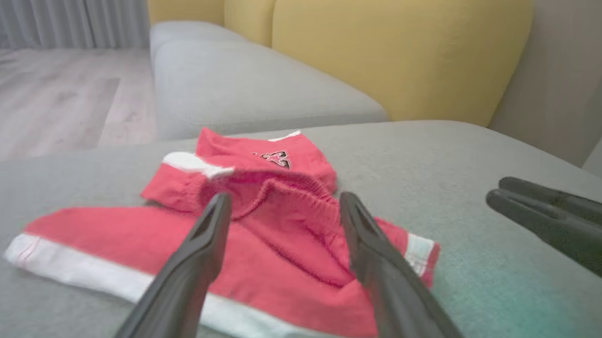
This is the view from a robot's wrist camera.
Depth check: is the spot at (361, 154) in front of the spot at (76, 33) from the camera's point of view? yes
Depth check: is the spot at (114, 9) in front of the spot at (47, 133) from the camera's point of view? no
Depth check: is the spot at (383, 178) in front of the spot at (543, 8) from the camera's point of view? yes
